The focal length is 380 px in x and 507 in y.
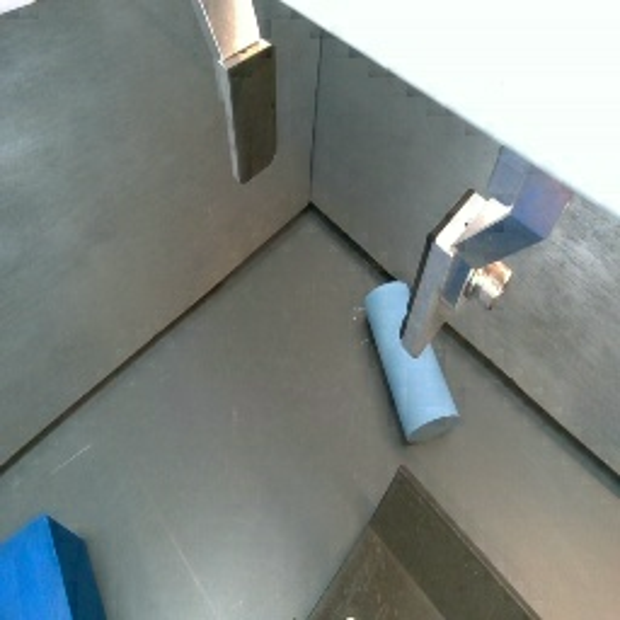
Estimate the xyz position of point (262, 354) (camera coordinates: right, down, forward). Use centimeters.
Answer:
(-3.5, 2.7, 33.1)

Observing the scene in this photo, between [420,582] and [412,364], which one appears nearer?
[420,582]

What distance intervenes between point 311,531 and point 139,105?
0.288 meters

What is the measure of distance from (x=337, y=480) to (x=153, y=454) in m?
0.140

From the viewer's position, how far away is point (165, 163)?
32.8 centimetres

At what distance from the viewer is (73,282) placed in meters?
0.295

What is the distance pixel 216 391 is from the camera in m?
0.314

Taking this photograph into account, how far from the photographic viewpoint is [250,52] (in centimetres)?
12.9

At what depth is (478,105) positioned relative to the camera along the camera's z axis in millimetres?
70

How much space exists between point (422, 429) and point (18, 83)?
352 mm

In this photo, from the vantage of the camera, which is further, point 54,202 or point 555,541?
point 54,202

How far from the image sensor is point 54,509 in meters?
0.268

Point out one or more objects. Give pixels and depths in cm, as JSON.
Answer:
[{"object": "floor", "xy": [301, 282], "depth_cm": 36.9}]

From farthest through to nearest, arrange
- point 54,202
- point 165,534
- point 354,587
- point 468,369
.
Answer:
1. point 468,369
2. point 54,202
3. point 165,534
4. point 354,587

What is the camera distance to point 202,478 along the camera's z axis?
0.280m

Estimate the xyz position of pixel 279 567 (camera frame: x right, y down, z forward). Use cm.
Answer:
(-1.5, 12.9, 25.3)

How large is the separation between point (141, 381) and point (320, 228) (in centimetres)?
20.8

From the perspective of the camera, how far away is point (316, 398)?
1.022ft
